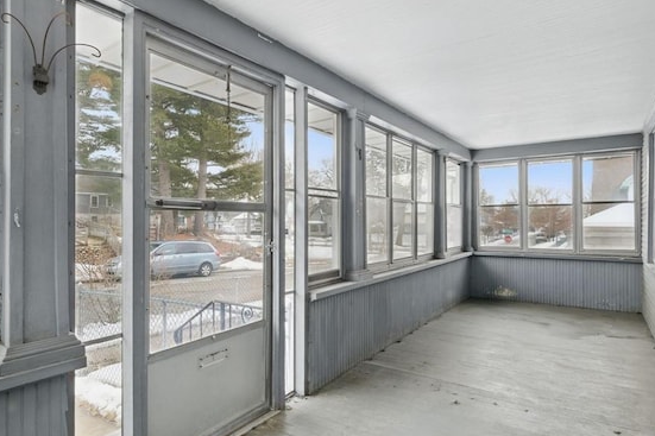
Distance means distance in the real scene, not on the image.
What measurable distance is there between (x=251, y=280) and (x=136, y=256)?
93cm

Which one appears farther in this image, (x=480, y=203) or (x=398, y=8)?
(x=480, y=203)

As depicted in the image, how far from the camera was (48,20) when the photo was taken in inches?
74.0

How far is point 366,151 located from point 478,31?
1925mm

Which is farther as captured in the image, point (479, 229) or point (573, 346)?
point (479, 229)

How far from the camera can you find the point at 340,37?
296 centimetres

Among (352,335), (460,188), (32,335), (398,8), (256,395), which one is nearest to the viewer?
(32,335)

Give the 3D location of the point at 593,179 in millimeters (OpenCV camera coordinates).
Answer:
(4311, -615, 6510)

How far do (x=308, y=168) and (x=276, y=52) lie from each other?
3.12 ft

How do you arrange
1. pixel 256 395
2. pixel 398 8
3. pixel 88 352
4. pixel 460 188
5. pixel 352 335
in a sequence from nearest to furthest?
pixel 88 352 → pixel 398 8 → pixel 256 395 → pixel 352 335 → pixel 460 188

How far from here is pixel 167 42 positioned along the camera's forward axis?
2437 mm

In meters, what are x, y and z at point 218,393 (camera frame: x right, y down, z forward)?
(-0.72, 1.16, 2.74)

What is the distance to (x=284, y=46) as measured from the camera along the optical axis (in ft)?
10.2

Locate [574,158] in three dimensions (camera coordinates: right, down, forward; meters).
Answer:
(4.07, -0.98, 6.64)

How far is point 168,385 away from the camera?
7.98ft

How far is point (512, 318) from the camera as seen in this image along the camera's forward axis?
587cm

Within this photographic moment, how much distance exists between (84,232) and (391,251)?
11.8ft

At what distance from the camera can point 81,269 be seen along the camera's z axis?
2.10 metres

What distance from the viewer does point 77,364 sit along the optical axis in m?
1.93

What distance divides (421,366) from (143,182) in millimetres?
3066

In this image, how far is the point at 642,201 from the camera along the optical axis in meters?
5.94

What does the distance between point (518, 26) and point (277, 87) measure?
1728mm

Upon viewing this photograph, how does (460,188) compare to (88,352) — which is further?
(460,188)
